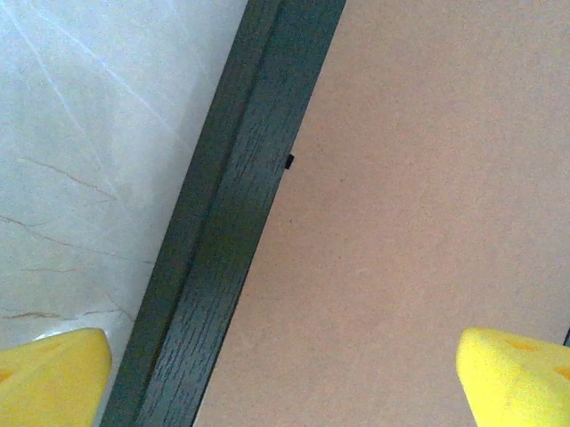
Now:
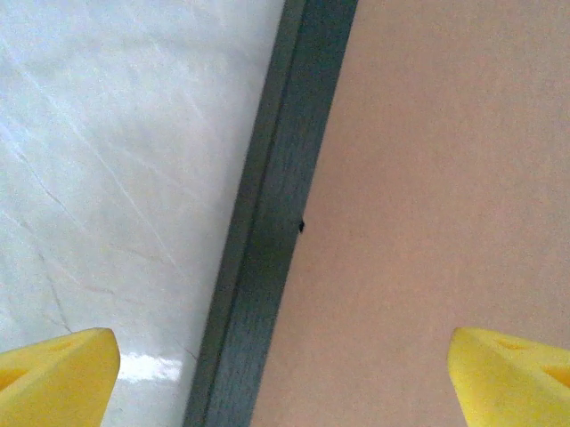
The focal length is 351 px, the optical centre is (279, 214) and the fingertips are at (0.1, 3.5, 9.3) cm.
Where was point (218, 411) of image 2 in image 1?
[162, 385]
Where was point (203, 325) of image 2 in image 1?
[146, 282]
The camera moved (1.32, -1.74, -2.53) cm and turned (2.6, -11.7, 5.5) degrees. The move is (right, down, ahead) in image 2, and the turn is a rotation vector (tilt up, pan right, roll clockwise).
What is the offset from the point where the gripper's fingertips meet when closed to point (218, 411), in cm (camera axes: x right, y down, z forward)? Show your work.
In image 1: (162, 385)
Lens distortion: small
With the camera's turn undone = (162, 385) rotated by (-2.6, 11.7, -5.5) degrees = (253, 405)
Shift in x = 253 - 218 = 35 px
Pixels from centre = 253 - 279 = -26 px
Depth = (focal length × move right - pixels from centre × move ahead) / shift = (351 × 1.32 - (-26) × (-2.53)) / 35 = (463.32 - 65.78) / 35 = 397.54 / 35 = 11.4 cm
Right of the camera = (x - centre x) × depth / focal length = (218 - 279) × 11.4 / 351 = -2.0 cm
Down from the camera = (y - centre y) × depth / focal length = (411 - 214) × 11.4 / 351 = 6.4 cm
Offset = (right, down, depth) - fingertips = (-2.0, 6.4, 11.4) - (0.1, 3.5, 9.3) = (-2.1, 2.9, 2.1) cm
Between the fingers? no
